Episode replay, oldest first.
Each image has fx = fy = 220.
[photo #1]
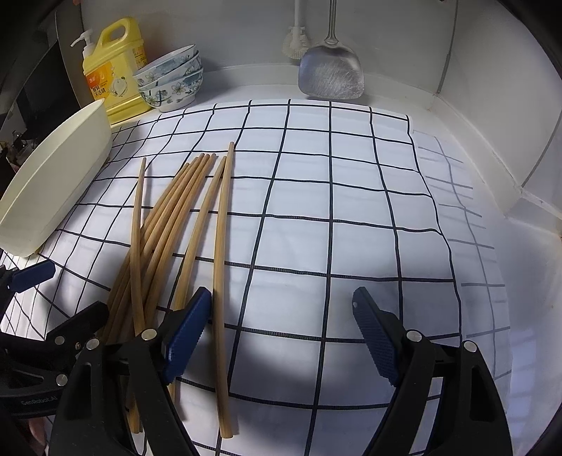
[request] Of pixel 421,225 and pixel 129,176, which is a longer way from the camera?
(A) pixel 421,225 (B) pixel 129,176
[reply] B
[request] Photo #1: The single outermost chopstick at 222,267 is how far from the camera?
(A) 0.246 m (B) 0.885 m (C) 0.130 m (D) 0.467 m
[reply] C
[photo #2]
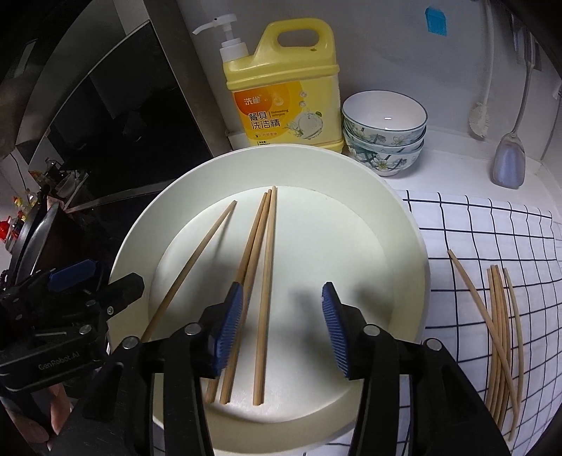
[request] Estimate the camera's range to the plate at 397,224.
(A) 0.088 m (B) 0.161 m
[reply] B
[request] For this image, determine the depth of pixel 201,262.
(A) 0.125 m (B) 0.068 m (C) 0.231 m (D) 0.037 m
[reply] C
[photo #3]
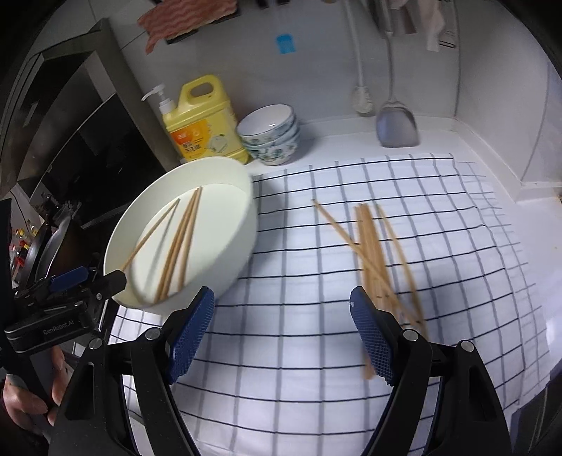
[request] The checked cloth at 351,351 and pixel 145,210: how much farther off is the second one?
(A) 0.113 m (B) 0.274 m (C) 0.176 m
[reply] C
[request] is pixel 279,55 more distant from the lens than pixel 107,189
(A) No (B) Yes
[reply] A
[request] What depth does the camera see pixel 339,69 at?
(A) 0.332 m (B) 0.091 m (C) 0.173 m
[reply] A
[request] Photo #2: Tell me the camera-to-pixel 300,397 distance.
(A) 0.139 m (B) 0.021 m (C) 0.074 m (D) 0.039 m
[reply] A
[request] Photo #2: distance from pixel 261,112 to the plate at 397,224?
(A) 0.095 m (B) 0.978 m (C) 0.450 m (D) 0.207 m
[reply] D
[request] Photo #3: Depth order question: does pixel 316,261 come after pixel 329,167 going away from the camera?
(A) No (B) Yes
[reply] A
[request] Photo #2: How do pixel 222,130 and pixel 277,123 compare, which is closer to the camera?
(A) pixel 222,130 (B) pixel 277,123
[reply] B
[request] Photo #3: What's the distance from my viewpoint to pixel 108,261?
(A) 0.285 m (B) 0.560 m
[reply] A
